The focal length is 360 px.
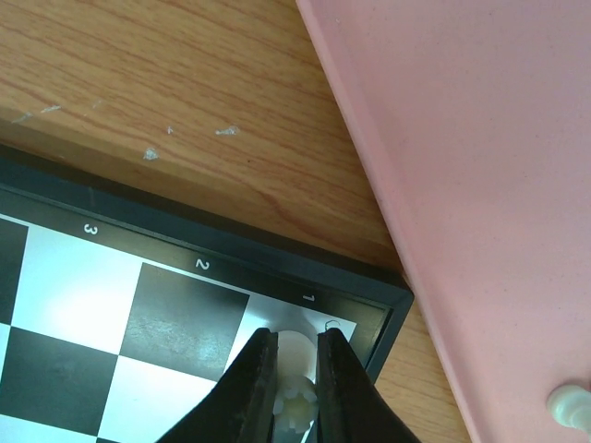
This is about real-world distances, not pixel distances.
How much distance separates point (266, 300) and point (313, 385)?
1.10 inches

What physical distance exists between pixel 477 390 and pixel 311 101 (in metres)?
0.117

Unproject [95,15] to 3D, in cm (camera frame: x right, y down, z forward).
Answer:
(-5.5, -5.6, 9.8)

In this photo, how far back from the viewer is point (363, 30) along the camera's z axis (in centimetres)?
9.9

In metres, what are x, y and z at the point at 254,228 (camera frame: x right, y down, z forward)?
(-0.013, 0.002, 0.113)

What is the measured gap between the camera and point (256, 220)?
11.5 centimetres

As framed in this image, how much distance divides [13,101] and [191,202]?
58 mm

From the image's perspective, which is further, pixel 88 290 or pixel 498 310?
pixel 498 310

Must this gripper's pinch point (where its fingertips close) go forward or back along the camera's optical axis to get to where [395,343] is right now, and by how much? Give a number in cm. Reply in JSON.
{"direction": "forward", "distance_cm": 3.3}

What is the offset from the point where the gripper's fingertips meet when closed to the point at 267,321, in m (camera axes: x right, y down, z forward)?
(-0.010, -0.004, 0.012)

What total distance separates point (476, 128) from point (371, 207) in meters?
0.038

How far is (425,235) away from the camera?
11.4 centimetres

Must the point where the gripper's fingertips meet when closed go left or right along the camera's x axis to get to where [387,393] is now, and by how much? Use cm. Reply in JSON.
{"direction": "right", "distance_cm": 3.3}

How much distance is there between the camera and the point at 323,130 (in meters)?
0.108

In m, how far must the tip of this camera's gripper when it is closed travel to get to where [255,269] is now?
0.025

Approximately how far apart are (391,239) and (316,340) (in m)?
0.040

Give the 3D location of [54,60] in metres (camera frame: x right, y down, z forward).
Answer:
(-0.068, -0.045, 0.101)

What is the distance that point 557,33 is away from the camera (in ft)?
0.329

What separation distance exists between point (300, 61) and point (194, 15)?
0.032m

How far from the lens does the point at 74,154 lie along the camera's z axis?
0.108 metres

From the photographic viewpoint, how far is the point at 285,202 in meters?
0.113

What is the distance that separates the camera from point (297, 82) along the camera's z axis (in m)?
0.104

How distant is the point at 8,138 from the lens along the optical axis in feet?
0.347
